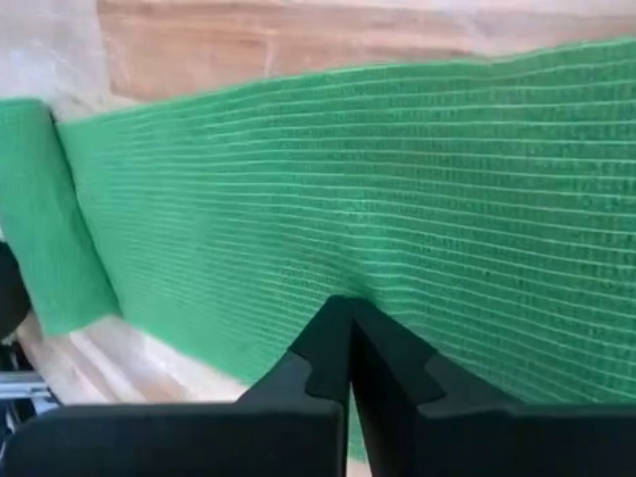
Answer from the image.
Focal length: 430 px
With pixel columns counted from the left edge, is the centre column minus the roll at <31, 213>'s column positive or negative? Answer: Positive
A curtain drawn across the picture starting from the left side would cover which first, the roll at <31, 213> or the flat strip at <408, 199>? Answer: The roll
With two side-by-side cameras at this spot, which would have the smaller pixel offset between views: the flat strip at <408, 199> or the roll at <31, 213>? Answer: The roll
A time-of-flight sensor at the camera times light round trips. Which gives the shorter round trip: the roll at <31, 213> or the flat strip at <408, 199>? Answer: The flat strip
